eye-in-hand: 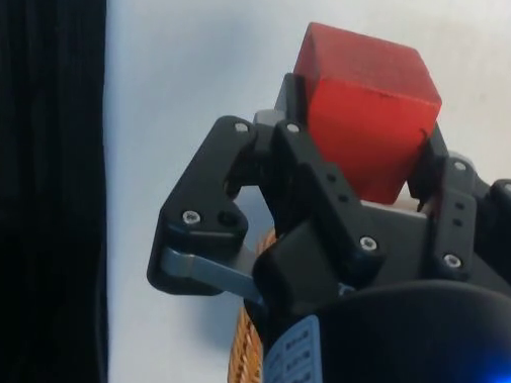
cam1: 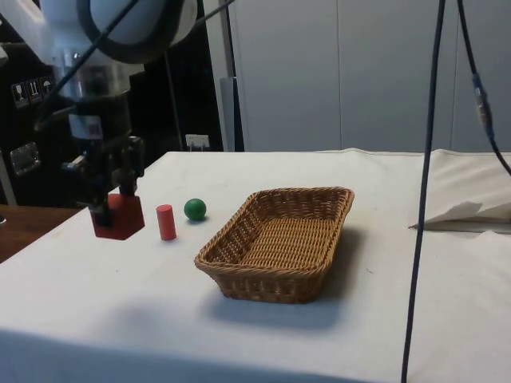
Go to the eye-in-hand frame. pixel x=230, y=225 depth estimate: 6.1 in.
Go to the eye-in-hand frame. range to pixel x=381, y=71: 8.5 in.
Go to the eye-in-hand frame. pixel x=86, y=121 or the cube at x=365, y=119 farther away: Pixel x=86, y=121.
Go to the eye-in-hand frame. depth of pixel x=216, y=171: 6.8 in.
